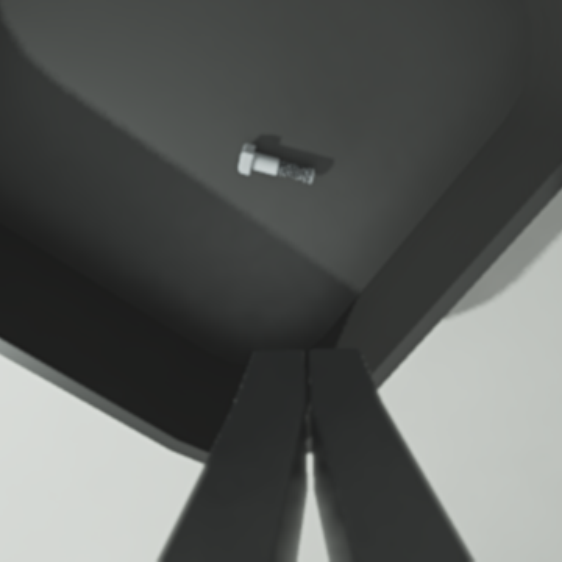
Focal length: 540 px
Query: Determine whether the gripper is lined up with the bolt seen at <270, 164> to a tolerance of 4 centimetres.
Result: yep
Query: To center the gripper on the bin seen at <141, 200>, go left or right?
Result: left
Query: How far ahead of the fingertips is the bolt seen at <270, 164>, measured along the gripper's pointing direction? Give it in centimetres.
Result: 11.1 centimetres
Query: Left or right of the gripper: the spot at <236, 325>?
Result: left
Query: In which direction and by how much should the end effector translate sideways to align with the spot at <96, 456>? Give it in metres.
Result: left 0.098 metres
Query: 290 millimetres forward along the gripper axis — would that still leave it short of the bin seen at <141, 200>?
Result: nope
